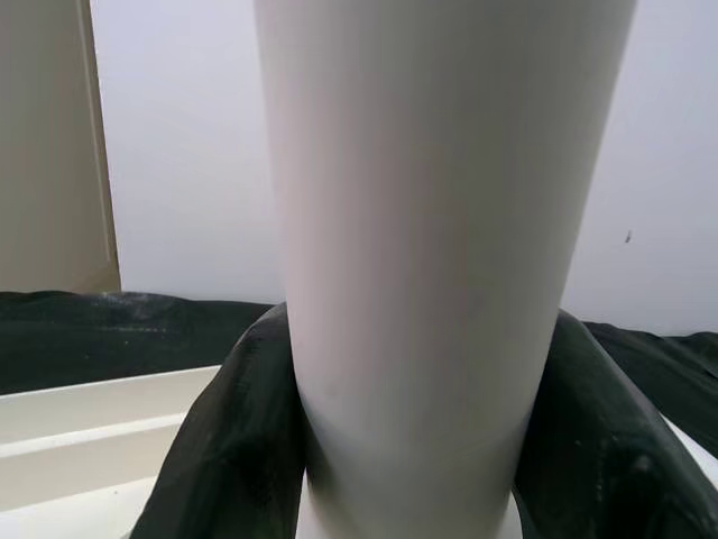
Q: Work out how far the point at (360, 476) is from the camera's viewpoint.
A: 2.5 inches
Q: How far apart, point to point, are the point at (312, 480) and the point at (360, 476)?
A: 0.5 inches
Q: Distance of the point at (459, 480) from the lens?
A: 2.5 inches
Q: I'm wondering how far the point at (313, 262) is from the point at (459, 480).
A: 1.4 inches
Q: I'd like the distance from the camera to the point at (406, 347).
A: 2.1 inches
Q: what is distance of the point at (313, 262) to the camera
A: 2.2 inches
